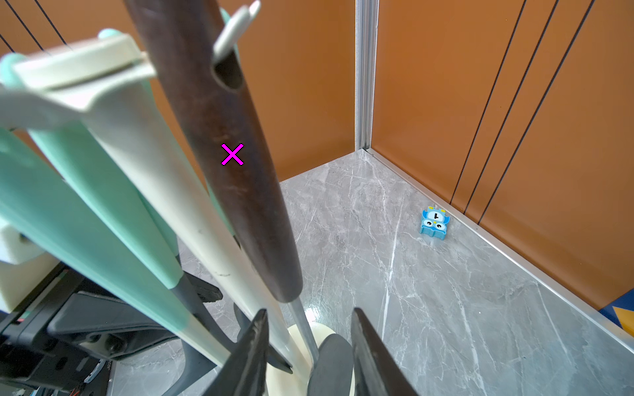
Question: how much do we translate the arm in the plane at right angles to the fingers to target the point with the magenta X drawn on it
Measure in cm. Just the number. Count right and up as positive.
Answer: (-2.2, 7.0)

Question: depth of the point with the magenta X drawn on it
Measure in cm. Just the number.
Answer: 6.0

